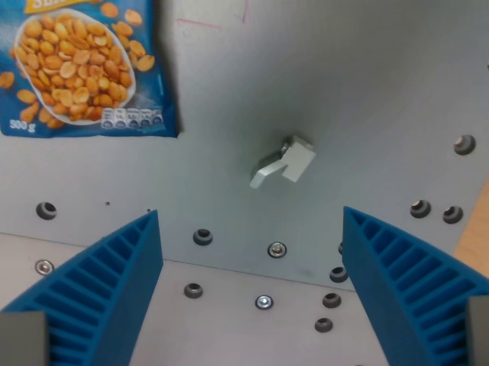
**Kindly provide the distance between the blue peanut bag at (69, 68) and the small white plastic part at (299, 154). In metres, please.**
~0.187 meters

